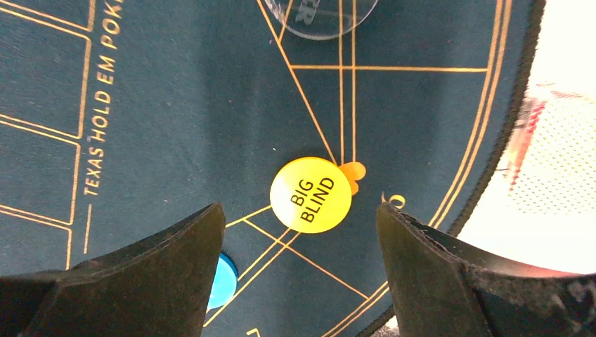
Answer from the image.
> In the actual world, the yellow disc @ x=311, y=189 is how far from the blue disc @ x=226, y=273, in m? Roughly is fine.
That's roughly 0.09 meters.
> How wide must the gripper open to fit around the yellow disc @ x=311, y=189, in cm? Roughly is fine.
Close to 5 centimeters.
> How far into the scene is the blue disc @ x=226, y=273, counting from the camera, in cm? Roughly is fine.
21 centimeters from the camera.
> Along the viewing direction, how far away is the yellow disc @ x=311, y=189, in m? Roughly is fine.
That's 0.19 meters.
